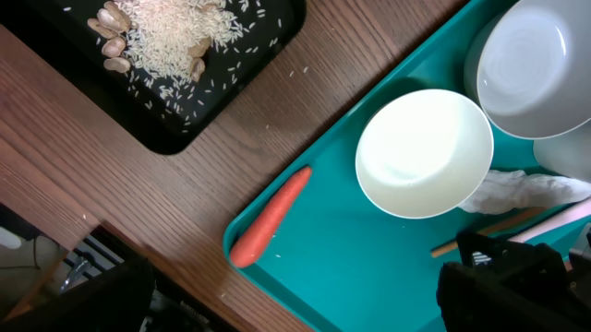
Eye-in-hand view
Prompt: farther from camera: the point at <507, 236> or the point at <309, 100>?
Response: The point at <507, 236> is deeper.

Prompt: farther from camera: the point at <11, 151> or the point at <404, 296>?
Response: The point at <404, 296> is deeper.

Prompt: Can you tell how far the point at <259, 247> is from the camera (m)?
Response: Depth: 0.318m.

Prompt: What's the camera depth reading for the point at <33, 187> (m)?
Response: Maybe 0.323m.

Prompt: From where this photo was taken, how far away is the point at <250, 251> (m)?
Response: About 0.316m from the camera.

